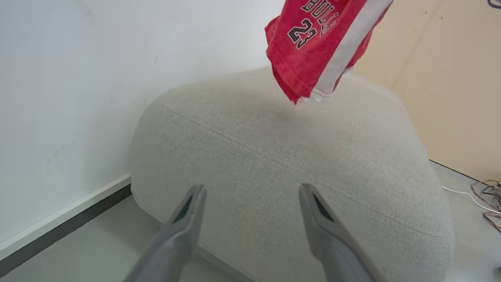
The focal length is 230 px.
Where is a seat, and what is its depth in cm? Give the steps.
Pixel: (274, 149)
Edges: (161, 95), (450, 265)
Apparent size = sqrt((450 - 161)**2 + (265 - 95)**2) = 335 px
Physical size ~ 51.4 cm
Distance = focal length * physical size / apparent size = 230 * 51.4 / 335 = 35.3 cm
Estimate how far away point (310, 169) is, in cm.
32.7
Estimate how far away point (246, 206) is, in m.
0.345
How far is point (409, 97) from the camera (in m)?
1.360
